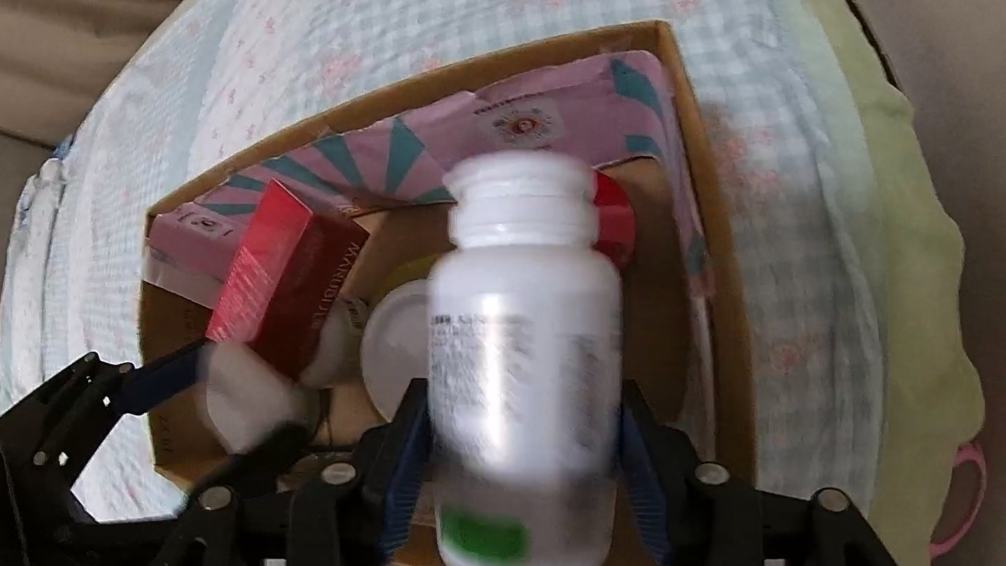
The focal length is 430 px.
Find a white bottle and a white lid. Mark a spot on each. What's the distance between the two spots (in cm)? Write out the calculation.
White bottle: at (526, 305), depth ≈ 9.2 cm
White lid: at (514, 197), depth ≈ 9.5 cm
Offset across the image ≈ 2.4 cm
Depth offset = 9.5 - 9.2 = 0.3 cm
Straight-line distance = √(offset across the image² + depth offset²) = √(2.4² + 0.3²) = 2.4 cm
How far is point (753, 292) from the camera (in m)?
0.176
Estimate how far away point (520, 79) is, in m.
0.129
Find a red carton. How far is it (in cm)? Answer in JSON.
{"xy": [296, 254], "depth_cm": 15.8}
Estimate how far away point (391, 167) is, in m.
0.180
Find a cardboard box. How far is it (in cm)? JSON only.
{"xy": [413, 232], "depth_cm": 23.2}
